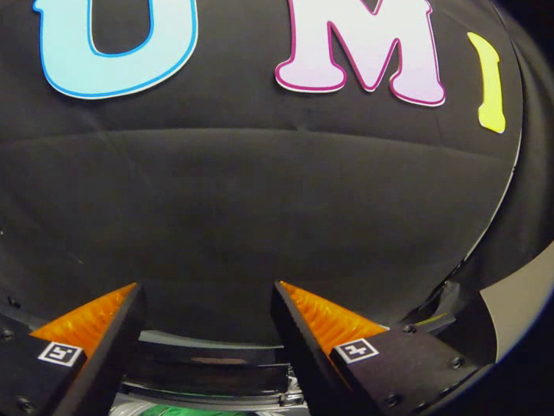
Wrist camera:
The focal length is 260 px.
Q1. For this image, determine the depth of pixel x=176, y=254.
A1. 500 mm

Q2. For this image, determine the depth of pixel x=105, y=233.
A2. 446 mm

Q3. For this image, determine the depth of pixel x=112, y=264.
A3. 498 mm

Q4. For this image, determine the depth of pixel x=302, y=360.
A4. 95 mm

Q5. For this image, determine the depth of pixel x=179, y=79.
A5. 315 mm

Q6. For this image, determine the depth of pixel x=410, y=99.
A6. 387 mm

